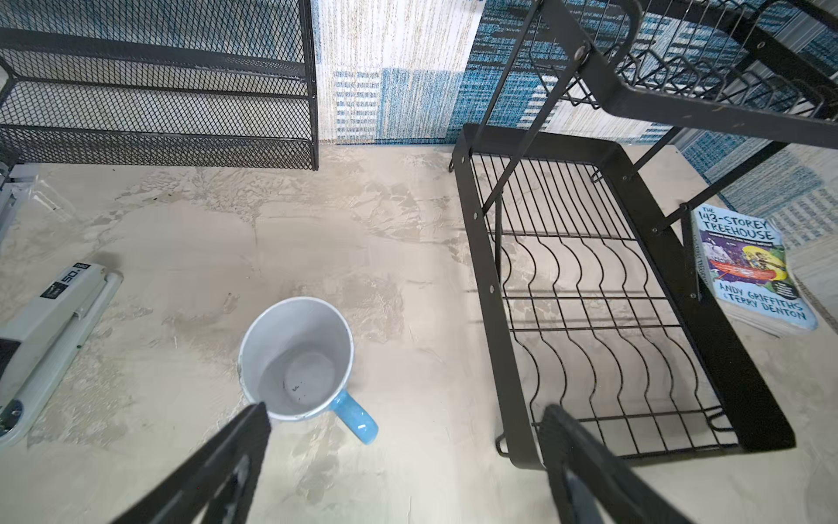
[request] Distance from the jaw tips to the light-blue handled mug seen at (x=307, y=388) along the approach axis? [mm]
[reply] 144 mm.
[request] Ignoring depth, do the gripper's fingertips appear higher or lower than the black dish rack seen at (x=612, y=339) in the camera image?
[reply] Lower.
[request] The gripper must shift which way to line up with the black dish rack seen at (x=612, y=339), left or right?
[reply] Right.
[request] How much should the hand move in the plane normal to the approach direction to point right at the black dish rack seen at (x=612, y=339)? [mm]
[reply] 262 mm to the right, 168 mm down.
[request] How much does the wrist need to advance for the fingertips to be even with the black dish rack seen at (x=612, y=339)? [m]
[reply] 0.222 m.
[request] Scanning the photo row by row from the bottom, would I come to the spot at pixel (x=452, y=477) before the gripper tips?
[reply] Yes.
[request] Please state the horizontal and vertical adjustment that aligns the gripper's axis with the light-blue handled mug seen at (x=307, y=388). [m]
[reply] 0.098 m to the left, 0.157 m down.
